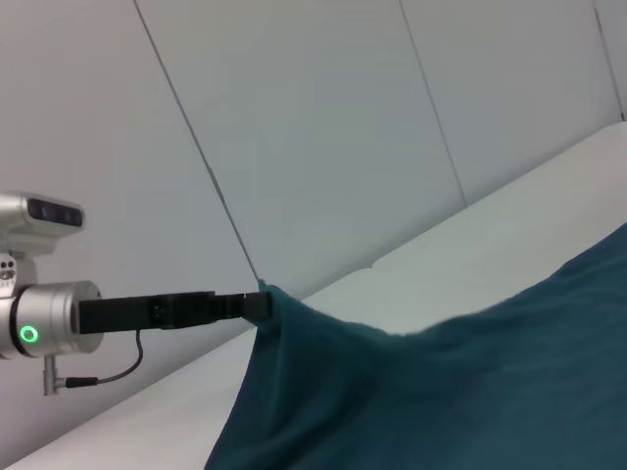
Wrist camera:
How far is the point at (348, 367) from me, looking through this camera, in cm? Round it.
Around 51 cm
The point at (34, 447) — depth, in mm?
Around 751 mm
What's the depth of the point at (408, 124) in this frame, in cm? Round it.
Around 94 cm
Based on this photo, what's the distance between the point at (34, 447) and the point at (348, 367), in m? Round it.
Around 0.48 m
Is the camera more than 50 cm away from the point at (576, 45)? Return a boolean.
True
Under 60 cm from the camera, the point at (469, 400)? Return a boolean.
True
